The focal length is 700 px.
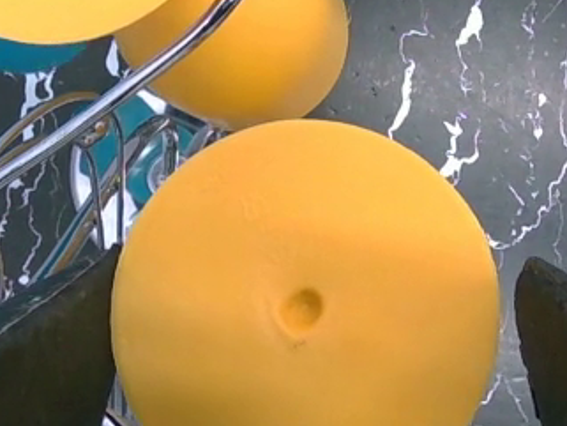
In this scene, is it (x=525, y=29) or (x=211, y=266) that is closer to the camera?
(x=211, y=266)

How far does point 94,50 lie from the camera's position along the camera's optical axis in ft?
1.55

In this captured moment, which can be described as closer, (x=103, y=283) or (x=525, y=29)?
(x=103, y=283)

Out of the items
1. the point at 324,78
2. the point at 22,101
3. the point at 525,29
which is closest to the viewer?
the point at 324,78

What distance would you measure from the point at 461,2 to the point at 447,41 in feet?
0.09

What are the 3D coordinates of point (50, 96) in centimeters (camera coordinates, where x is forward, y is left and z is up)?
(47.8, 15.8, 8.0)

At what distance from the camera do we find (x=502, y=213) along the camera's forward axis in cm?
46.2

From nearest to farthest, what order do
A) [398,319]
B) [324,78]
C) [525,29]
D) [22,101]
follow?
[398,319] → [324,78] → [525,29] → [22,101]

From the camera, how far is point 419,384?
131 millimetres

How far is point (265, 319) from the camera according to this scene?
5.32 inches

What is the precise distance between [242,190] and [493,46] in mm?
362

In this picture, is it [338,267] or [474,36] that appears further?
[474,36]

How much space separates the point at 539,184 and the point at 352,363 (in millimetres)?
366

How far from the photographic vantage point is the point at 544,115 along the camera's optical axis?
45.2 cm

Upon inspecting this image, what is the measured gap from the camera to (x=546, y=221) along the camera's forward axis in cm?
46.1

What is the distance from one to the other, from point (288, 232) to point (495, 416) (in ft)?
1.31

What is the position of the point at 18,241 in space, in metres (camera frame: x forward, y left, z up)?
(0.492, 0.182, -0.019)

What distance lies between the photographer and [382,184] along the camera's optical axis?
0.13 meters

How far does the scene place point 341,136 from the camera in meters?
0.14

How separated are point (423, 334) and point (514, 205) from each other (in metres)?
0.35

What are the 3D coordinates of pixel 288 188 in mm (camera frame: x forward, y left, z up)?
(136, -1, 5)

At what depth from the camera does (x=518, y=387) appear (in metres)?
0.48

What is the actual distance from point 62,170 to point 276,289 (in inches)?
15.00
